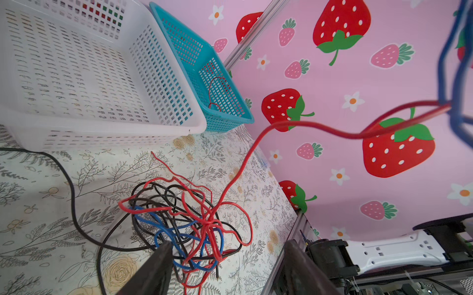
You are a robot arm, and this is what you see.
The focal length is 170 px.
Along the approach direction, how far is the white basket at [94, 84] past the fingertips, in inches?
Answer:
10.7
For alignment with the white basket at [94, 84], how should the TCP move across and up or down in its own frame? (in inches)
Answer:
9.8 to the left / 2.4 up
